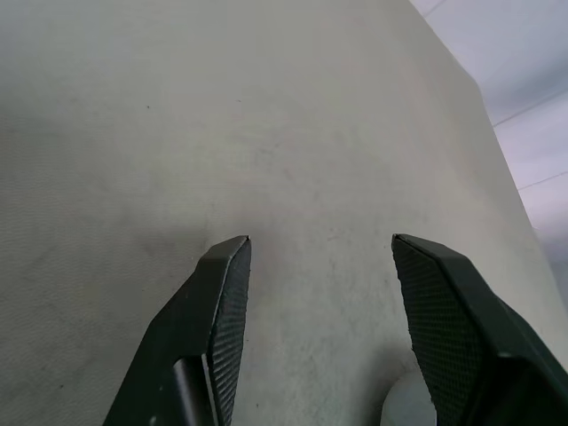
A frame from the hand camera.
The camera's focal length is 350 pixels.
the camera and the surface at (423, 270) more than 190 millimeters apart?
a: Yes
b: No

b

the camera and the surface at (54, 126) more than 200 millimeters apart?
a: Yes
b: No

b

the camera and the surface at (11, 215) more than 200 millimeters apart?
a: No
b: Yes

a

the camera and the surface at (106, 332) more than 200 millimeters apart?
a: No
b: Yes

a

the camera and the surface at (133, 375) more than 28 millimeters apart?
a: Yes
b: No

a

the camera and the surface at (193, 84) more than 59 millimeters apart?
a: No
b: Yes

b

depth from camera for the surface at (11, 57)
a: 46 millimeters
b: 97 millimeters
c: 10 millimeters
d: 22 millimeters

b

